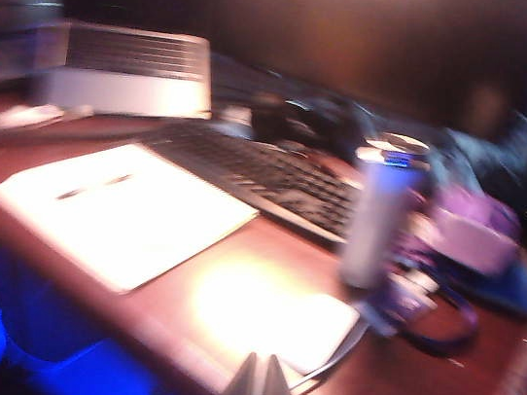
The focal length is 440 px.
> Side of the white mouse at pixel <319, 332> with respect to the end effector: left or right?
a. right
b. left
a
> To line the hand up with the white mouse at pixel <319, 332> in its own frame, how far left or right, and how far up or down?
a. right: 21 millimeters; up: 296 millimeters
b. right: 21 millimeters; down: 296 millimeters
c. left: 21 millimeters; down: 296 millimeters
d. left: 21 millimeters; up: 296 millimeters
b
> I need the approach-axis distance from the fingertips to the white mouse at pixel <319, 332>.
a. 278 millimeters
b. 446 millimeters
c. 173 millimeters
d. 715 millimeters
a
